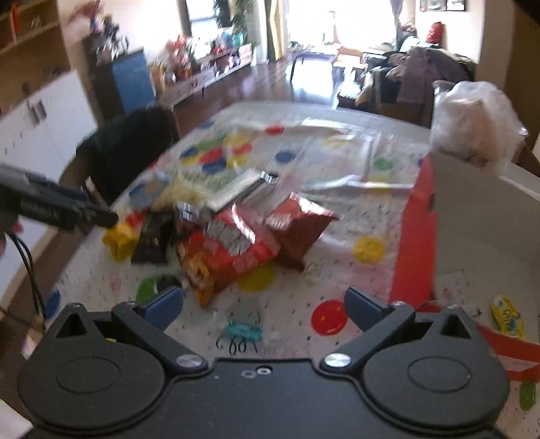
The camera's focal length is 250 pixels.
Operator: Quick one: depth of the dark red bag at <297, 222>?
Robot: Along the camera's viewing axis, the dark red bag at <297, 222> is 26 cm out.
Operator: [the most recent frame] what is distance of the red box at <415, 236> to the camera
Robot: From where the picture was taken, the red box at <415, 236> is about 22 cm away.
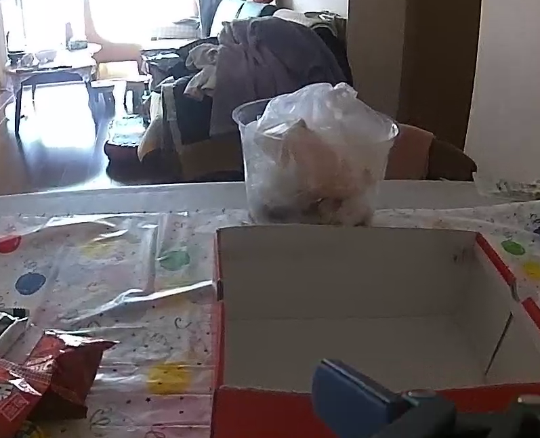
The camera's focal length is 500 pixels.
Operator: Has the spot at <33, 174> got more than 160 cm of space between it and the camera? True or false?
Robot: True
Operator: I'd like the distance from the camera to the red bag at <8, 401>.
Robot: The photo places the red bag at <8, 401> at a depth of 32 cm.
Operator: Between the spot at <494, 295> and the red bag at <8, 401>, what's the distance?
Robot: Between the spot at <494, 295> and the red bag at <8, 401>, the distance is 44 cm.
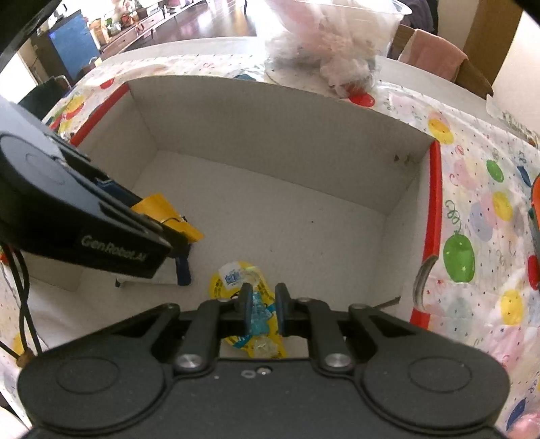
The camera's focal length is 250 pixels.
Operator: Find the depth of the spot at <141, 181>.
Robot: The spot at <141, 181> sits 26 cm from the camera.
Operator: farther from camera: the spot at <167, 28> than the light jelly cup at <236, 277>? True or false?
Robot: True
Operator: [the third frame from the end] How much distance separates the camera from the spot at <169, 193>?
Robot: The depth of the spot at <169, 193> is 33 cm.
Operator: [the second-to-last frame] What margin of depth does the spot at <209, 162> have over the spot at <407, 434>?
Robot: Depth-wise, the spot at <209, 162> exceeds the spot at <407, 434> by 212 cm.
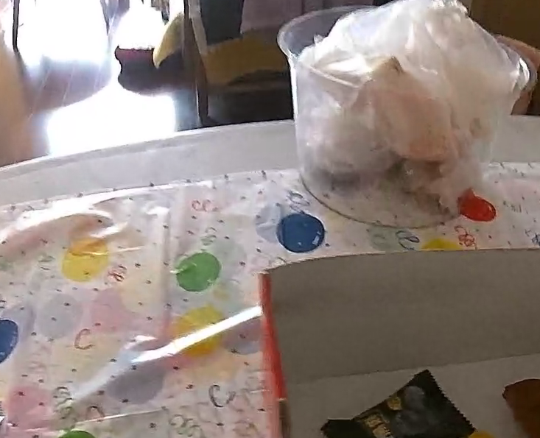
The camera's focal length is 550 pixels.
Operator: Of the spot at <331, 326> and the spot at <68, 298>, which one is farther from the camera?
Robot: Of the spot at <68, 298> and the spot at <331, 326>, the more remote from the camera is the spot at <68, 298>.
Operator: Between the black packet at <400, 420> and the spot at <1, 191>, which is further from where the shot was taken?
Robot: For the spot at <1, 191> versus the black packet at <400, 420>, the deeper object is the spot at <1, 191>.
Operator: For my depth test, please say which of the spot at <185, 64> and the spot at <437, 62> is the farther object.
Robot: Measured from the camera, the farther of the spot at <185, 64> and the spot at <437, 62> is the spot at <185, 64>.
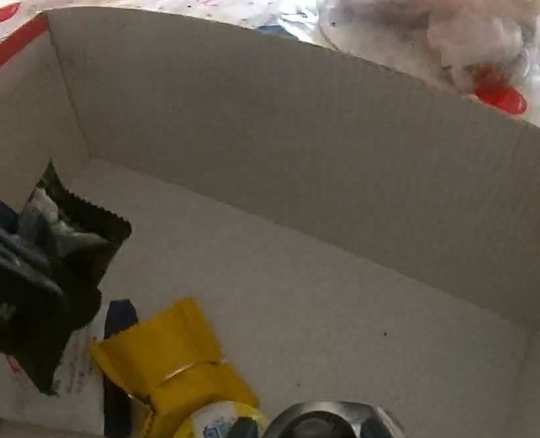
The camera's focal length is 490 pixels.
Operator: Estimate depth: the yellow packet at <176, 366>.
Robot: From the look of it, the yellow packet at <176, 366> is 19 cm from the camera.
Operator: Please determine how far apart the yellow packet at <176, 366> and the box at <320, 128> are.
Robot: The vector from the yellow packet at <176, 366> to the box at <320, 128> has a length of 11 cm.
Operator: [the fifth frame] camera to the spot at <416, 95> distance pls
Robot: From where the picture was taken, the spot at <416, 95> is about 17 cm away.
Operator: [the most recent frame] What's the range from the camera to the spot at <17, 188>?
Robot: The spot at <17, 188> sits 24 cm from the camera.
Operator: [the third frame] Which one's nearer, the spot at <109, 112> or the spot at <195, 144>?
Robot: Weighing the spot at <109, 112> against the spot at <195, 144> for camera distance, the nearer is the spot at <109, 112>.
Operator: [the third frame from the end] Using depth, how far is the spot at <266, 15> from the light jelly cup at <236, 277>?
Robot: The direct distance between the spot at <266, 15> and the light jelly cup at <236, 277> works out to 34 cm.
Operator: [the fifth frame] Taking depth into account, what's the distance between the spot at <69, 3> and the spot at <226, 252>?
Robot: Measured point to point, the spot at <69, 3> and the spot at <226, 252> are 37 cm apart.
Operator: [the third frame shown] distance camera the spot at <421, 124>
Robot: The estimated depth of the spot at <421, 124> from the camera is 28 cm.
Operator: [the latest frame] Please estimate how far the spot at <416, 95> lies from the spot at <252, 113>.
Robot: The real-world distance between the spot at <416, 95> and the spot at <252, 113> is approximately 7 cm.
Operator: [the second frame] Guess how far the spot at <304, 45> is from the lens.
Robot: In camera coordinates, the spot at <304, 45> has a depth of 206 cm.
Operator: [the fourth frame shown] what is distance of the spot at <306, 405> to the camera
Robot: The photo places the spot at <306, 405> at a depth of 35 cm.
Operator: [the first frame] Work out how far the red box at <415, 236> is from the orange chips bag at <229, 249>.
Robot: The red box at <415, 236> and the orange chips bag at <229, 249> sit about 19 cm from each other.
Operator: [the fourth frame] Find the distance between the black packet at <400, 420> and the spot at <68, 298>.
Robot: The Euclidean distance from the black packet at <400, 420> to the spot at <68, 298> measures 28 cm.
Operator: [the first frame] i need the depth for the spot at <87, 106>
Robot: The camera sees the spot at <87, 106> at a depth of 137 cm.
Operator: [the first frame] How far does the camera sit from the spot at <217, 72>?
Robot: The estimated depth of the spot at <217, 72> from the camera is 287 cm.
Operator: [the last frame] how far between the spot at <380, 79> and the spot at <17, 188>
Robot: The distance from the spot at <380, 79> to the spot at <17, 188> is 19 cm.
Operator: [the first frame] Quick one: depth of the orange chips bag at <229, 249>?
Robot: The distance between the lens and the orange chips bag at <229, 249> is 26 cm.
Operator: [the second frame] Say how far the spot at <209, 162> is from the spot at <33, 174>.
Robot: A straight line from the spot at <209, 162> to the spot at <33, 174> would be 128 cm long.
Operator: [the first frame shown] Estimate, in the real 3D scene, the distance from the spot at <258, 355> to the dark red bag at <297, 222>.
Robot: In the real scene, the spot at <258, 355> and the dark red bag at <297, 222> are separated by 14 cm, point to point.
